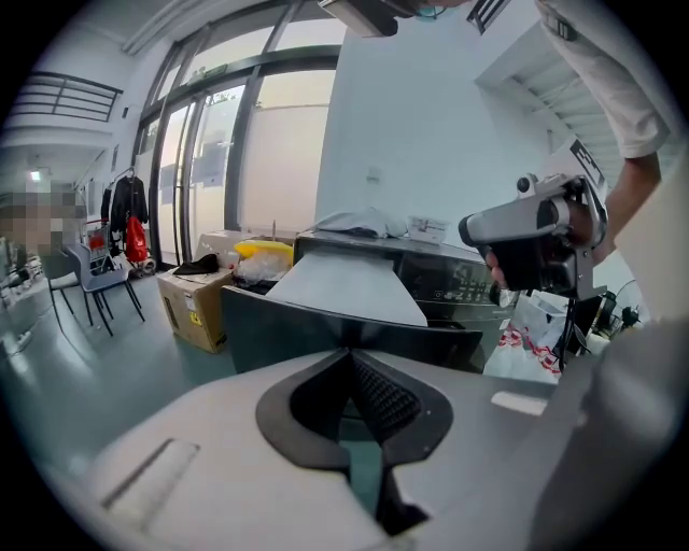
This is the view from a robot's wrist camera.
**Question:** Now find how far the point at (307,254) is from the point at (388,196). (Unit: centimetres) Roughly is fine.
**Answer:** 94cm

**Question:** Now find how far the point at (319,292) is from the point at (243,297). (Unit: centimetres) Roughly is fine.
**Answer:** 7cm

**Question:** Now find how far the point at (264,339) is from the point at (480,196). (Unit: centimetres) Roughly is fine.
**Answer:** 154cm

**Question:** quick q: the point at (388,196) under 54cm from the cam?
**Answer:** no

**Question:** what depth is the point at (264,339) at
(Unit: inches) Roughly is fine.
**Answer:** 5in

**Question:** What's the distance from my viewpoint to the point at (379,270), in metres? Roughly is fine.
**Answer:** 0.25m

